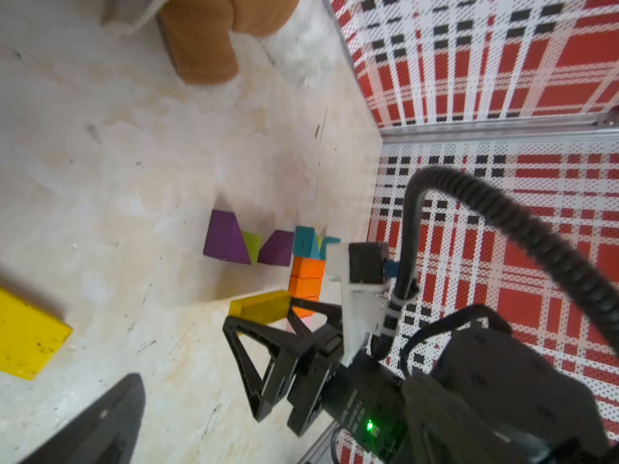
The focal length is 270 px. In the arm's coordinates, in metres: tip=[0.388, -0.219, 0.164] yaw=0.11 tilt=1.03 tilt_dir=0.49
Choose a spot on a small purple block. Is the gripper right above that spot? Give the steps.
Small purple block: at (276, 251)
Spot straight below the gripper: (84, 301)
Gap right in the image ≈ 0.197 m
Gap up in the image ≈ -0.001 m
Image right, in the arm's axes = (cos(yaw), sin(yaw)) = (cos(0.11), sin(0.11)) = (0.994, 0.110)
Image up, in the arm's axes = (-sin(yaw), cos(yaw)) = (-0.110, 0.994)
Move = gap right × image right + gap up × image up = 0.197 × (0.994, 0.110) + (-0.001) × (-0.110, 0.994) = (0.196, 0.021) m
Target = tip + move = (0.388, -0.219) + (0.196, 0.021) = (0.584, -0.198) m
Distance to move = √(0.196² + 0.021²) = 0.197 m
Lined up (within 0.02 m)? 0.197 ≥ 0.02, so no
